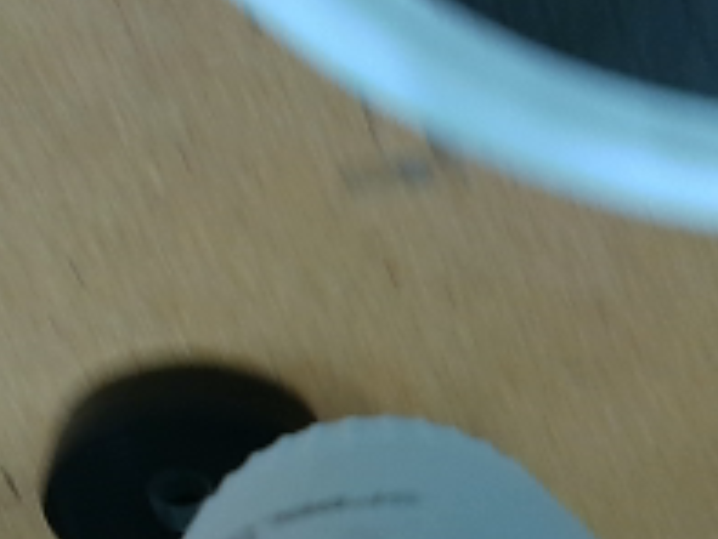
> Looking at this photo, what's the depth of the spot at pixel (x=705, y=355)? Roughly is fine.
46 centimeters.
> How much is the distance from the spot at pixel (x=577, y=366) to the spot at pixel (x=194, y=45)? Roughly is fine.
21 centimeters.
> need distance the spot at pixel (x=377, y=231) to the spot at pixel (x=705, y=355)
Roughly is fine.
15 centimeters.
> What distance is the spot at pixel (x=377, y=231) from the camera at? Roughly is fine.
41 centimeters.
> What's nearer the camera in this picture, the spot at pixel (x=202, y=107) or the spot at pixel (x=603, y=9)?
The spot at pixel (x=603, y=9).
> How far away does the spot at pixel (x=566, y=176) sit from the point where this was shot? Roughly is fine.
18 centimeters.
